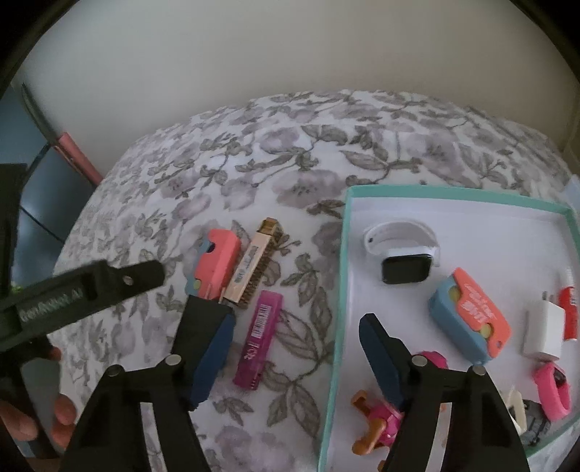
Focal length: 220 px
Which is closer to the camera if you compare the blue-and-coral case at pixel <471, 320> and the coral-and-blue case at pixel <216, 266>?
blue-and-coral case

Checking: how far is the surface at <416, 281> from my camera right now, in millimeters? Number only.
148

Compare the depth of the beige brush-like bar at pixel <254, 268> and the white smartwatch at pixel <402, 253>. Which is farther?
beige brush-like bar

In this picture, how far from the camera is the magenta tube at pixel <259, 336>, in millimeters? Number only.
160

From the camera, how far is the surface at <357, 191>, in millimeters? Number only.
177

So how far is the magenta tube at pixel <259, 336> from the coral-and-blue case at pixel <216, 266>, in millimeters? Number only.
72

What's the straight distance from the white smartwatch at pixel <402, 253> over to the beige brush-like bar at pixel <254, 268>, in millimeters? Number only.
114

